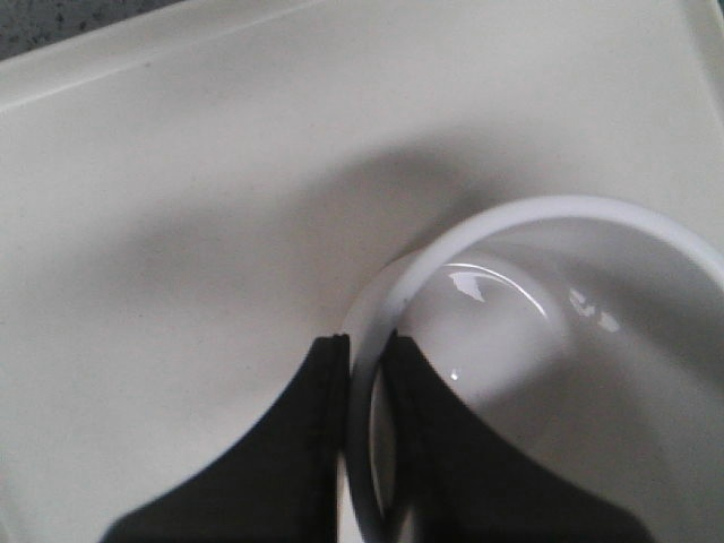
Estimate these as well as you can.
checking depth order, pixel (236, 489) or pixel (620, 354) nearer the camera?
Pixel (236, 489).
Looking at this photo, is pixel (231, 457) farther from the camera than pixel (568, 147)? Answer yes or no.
No.
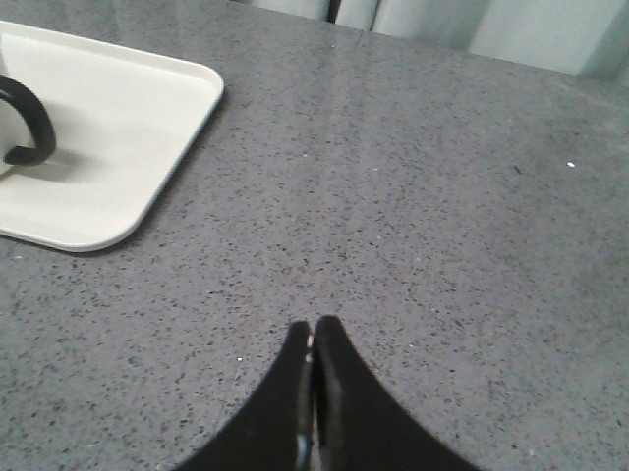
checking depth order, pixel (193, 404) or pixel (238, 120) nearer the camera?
Pixel (193, 404).
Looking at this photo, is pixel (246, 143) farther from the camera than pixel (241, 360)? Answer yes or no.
Yes.
